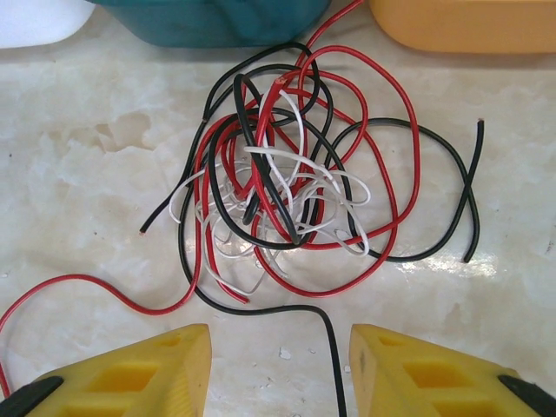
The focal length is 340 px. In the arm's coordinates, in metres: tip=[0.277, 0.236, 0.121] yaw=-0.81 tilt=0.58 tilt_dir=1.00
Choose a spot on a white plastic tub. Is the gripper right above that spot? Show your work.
White plastic tub: at (29, 22)
Going straight down, the gripper lands at: (308, 293)
Gap right in the image ≈ -0.162 m
Gap up in the image ≈ 0.162 m
Image right, in the arm's axes = (cos(yaw), sin(yaw)) = (cos(-0.81), sin(-0.81)) = (0.689, -0.724)
Image up, in the arm's axes = (-sin(yaw), cos(yaw)) = (0.724, 0.689)
Move = gap right × image right + gap up × image up = -0.162 × (0.689, -0.724) + 0.162 × (0.724, 0.689) = (0.006, 0.229) m
Target = tip + move = (0.277, 0.236) + (0.006, 0.229) = (0.283, 0.465) m
Length of the move = √(0.006² + 0.229²) = 0.229 m
Lined up (within 0.02 m)? 0.229 ≥ 0.02, so no
